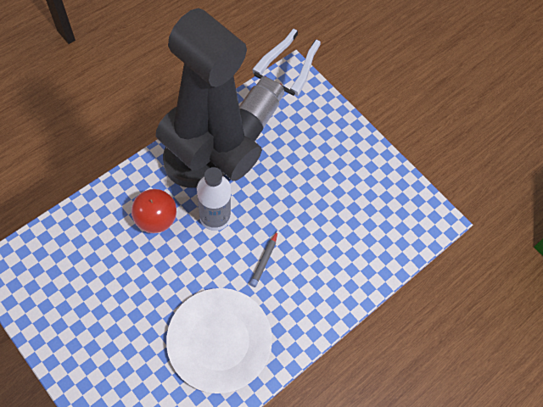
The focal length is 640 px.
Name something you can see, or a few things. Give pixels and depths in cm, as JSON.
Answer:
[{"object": "plate", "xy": [219, 340], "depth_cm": 112.0}, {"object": "bottle", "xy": [214, 200], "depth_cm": 109.4}, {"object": "marker", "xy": [264, 261], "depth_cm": 117.6}]

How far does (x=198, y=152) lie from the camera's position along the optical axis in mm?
1129

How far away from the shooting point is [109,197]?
4.018 feet

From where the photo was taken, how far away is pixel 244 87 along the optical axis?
134.9 centimetres

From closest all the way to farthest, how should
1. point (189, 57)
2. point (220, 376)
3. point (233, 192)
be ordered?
1. point (189, 57)
2. point (220, 376)
3. point (233, 192)

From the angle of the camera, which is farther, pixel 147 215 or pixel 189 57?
pixel 147 215

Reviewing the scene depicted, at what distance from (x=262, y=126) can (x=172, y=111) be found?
174mm

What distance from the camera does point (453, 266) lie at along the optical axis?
2.129 metres

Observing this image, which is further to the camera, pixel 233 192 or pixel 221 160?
pixel 233 192

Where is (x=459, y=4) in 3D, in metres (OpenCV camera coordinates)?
(0.770, -0.815, 2.609)

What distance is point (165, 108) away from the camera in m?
2.315

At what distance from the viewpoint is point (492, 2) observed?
8.615ft

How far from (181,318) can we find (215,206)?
0.207 meters

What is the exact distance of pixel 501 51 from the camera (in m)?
2.522

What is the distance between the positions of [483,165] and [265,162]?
1.283m

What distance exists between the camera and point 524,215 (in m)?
2.225

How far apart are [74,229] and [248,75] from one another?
1347 millimetres

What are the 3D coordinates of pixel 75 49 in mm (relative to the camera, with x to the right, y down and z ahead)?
(-739, -579, 2396)
